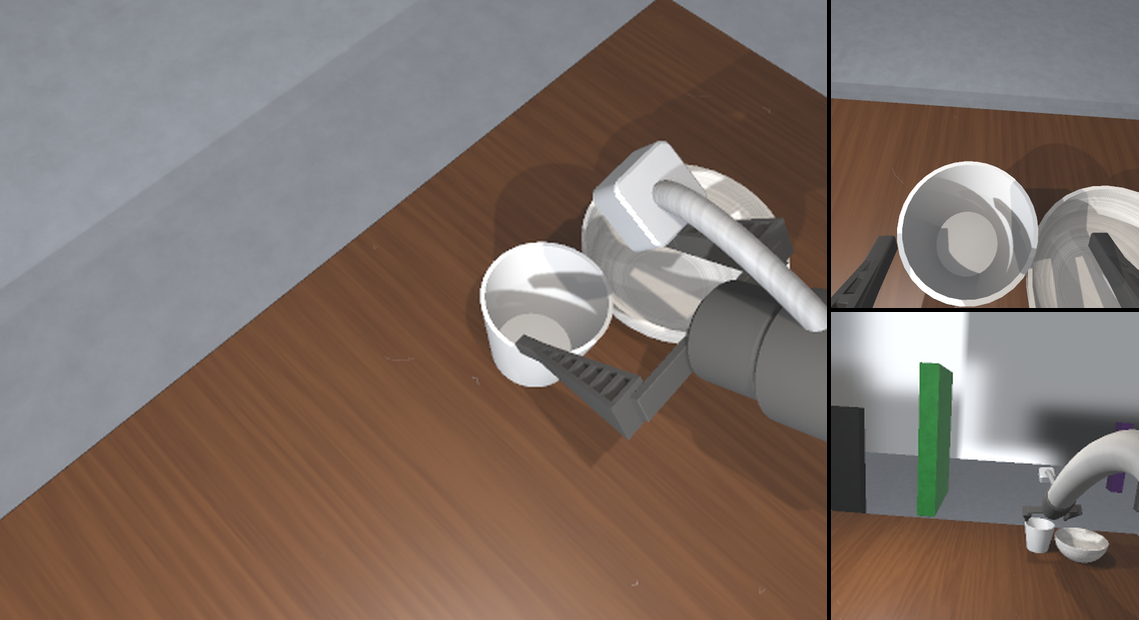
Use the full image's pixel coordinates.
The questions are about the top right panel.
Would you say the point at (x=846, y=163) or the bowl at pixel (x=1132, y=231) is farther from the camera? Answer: the point at (x=846, y=163)
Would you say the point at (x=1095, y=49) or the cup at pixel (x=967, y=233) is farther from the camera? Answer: the point at (x=1095, y=49)
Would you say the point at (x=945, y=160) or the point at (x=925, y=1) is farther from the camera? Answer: the point at (x=925, y=1)
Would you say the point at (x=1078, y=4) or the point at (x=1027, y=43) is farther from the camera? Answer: the point at (x=1078, y=4)
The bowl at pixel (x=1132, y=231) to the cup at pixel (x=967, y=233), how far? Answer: 15.1cm
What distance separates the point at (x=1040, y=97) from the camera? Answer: 119.3cm
